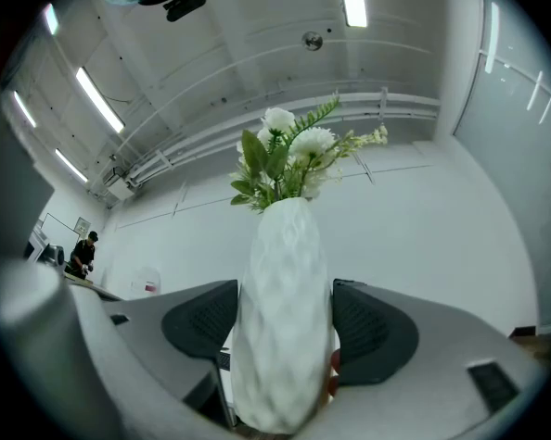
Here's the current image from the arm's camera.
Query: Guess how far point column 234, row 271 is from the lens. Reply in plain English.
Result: By my estimate, point column 234, row 271 is 4.5 ft from the camera.
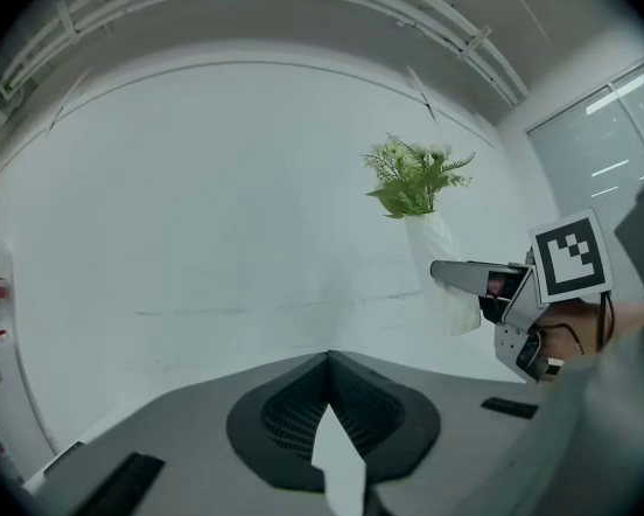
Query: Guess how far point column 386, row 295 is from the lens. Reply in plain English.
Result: By my estimate, point column 386, row 295 is 1.9 ft from the camera.
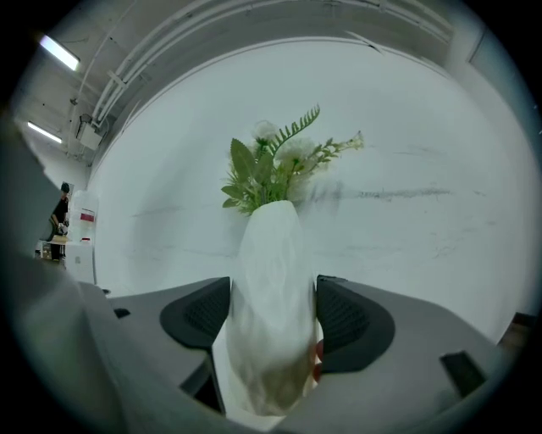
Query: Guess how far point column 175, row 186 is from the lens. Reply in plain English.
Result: By my estimate, point column 175, row 186 is 1.1 ft from the camera.
